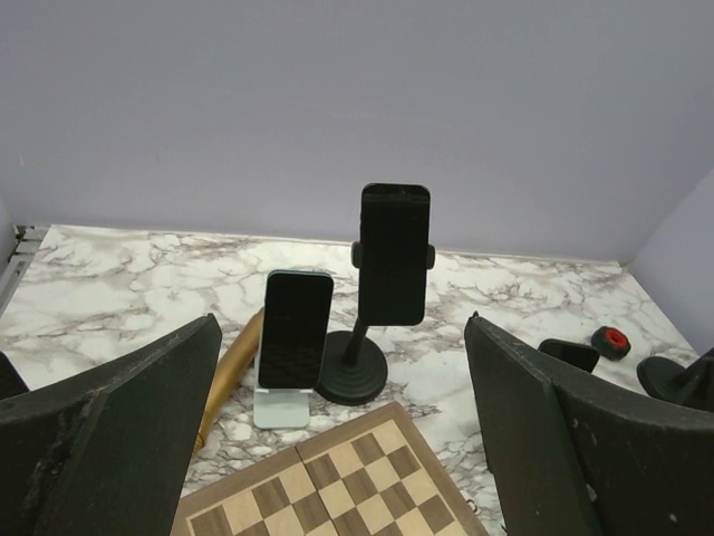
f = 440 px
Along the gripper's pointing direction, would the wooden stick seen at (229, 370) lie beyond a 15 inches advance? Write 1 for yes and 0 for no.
0
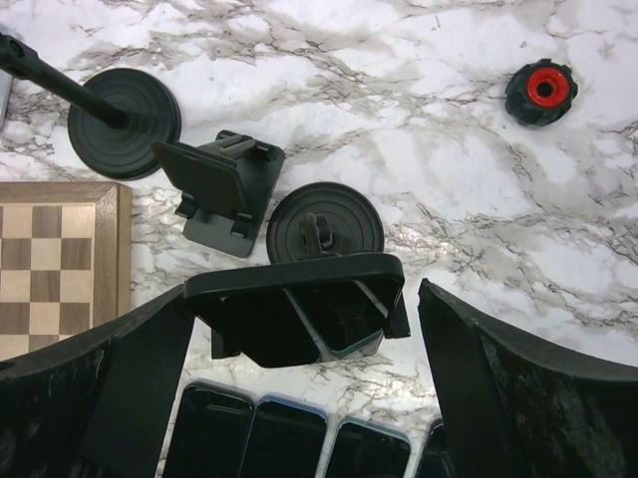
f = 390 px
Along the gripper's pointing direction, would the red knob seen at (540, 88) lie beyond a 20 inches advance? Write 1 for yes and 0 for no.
0
